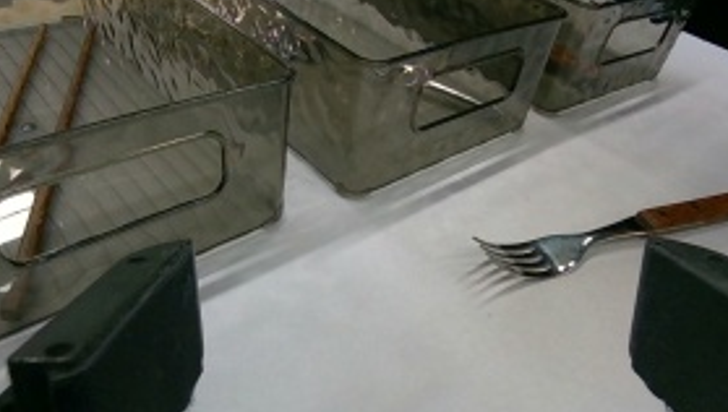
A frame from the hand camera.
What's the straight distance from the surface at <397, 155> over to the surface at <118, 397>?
about 23.4 cm
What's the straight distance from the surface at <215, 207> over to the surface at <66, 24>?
about 24.9 cm
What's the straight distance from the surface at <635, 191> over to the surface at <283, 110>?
about 22.1 cm
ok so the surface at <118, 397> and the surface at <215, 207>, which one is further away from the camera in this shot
the surface at <215, 207>
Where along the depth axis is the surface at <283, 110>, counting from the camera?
about 22.9 cm
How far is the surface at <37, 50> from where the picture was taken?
about 36.3 cm
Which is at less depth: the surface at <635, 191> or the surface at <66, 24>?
the surface at <635, 191>
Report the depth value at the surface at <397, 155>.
about 29.2 cm
